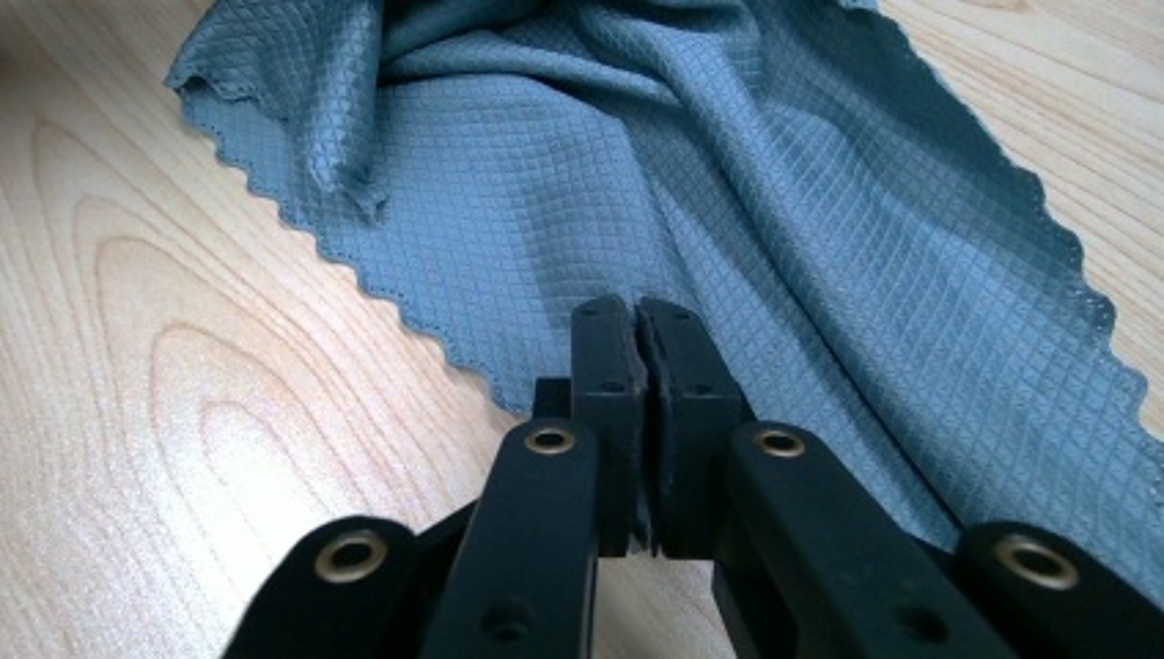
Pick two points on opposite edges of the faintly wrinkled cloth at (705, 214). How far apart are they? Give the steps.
True size ≈ 19.5 cm
Edge pixels: (183, 50), (1107, 340)
Size in the image = √((1107 − 183)² + (340 − 50)²) = 968 px
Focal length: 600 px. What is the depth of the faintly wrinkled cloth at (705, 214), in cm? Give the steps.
Depth = focal length × true size / size in the image = 600 × 19.5 / 968 = 12.1 cm
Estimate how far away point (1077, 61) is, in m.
0.157
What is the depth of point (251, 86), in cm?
13.9
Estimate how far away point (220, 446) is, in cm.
11.0
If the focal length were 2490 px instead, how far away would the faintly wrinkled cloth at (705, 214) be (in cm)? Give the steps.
Depth = focal length × true size / size in the image = 2490 × 19.5 / 968 = 50.2 cm
